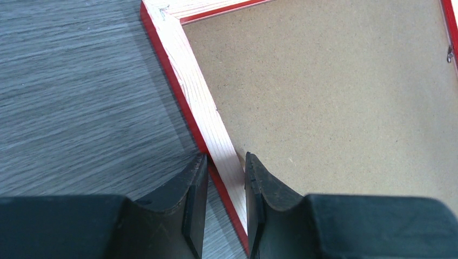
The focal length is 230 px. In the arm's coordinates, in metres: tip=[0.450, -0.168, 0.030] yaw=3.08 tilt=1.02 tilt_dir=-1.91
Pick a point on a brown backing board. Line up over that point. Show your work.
Brown backing board: pixel (329, 75)
Where the gripper would land: (225, 158)
Offset right in the picture ≈ 0.090 m
Offset up in the picture ≈ 0.066 m
Picture right, in the arm's axes = (cos(yaw), sin(yaw)) = (cos(3.08), sin(3.08)) = (-0.998, 0.062)
Picture up, in the arm's axes = (-sin(yaw), cos(yaw)) = (-0.062, -0.998)
Move = offset right · picture right + offset up · picture up = 0.090 · (-0.998, 0.062) + 0.066 · (-0.062, -0.998) = (-0.094, -0.060) m
New position = tip + move = (0.450, -0.168) + (-0.094, -0.060) = (0.356, -0.228) m
Length of the move = √((-0.094)² + (-0.060)²) = 0.112 m
Lined up before moving (within 0.02 m)? 0.112 ≥ 0.02, so no
